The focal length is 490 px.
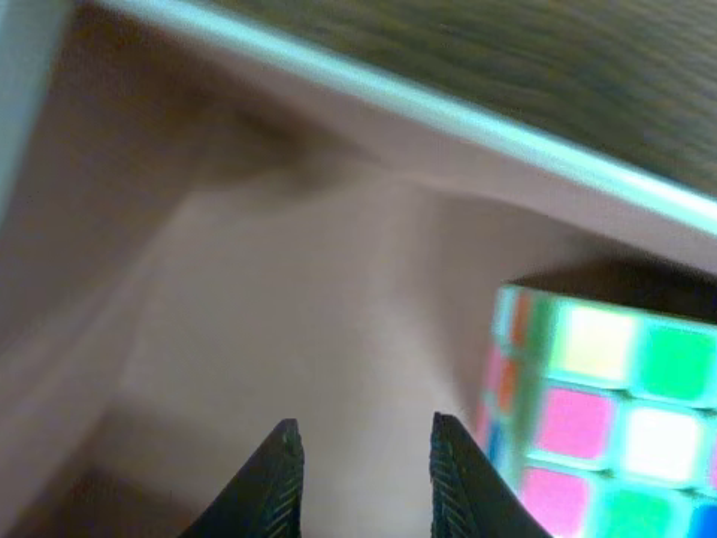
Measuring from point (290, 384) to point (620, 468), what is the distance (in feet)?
0.34

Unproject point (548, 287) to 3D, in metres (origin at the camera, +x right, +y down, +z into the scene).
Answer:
(0.064, 0.006, 0.164)

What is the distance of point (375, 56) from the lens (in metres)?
0.17

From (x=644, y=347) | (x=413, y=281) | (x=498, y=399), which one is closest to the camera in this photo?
(x=644, y=347)

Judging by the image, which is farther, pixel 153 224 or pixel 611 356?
pixel 153 224

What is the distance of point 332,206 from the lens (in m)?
0.17

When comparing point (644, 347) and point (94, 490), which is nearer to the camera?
point (644, 347)

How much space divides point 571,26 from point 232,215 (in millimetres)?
132

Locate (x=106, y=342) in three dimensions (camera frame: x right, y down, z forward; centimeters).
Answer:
(-9.3, 2.7, 17.7)

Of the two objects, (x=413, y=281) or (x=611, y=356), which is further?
(x=413, y=281)

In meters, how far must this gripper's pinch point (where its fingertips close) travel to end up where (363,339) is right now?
0.07

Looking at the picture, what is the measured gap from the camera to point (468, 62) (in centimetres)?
16.5

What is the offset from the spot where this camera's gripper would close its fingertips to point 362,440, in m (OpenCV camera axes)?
(0.003, 0.026, 0.076)

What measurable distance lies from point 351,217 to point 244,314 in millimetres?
51

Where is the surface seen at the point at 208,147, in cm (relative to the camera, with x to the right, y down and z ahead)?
(-5.4, -4.3, 17.2)

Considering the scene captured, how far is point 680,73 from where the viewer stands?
0.16m

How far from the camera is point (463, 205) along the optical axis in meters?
0.16

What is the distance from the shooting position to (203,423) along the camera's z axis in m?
0.17

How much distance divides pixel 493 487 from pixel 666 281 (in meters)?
0.13

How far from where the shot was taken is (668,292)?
6.31 inches

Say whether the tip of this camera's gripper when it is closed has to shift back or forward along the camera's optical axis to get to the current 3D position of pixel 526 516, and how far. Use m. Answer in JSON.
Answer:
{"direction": "back", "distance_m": 0.034}

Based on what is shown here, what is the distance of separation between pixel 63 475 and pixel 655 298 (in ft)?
0.73

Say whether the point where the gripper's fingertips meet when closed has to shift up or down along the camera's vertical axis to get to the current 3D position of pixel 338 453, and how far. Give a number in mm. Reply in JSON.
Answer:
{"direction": "down", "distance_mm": 31}

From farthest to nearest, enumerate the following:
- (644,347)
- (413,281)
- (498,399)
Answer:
(413,281)
(498,399)
(644,347)

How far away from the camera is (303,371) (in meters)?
0.17

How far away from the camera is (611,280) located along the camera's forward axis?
0.532 feet

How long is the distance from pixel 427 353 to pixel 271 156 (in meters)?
0.09
